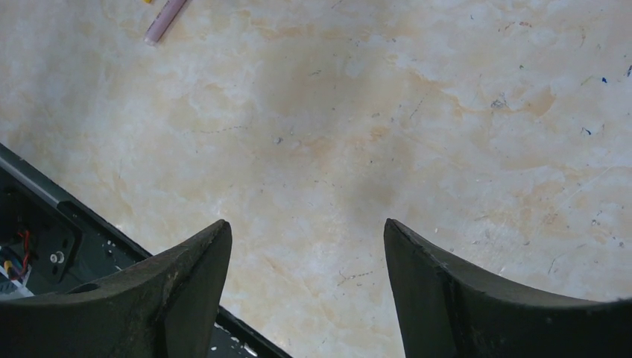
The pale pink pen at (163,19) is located 275 millimeters from the end effector's fingertips.
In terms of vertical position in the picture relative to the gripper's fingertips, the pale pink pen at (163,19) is further up.
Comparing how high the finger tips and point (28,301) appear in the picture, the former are higher.
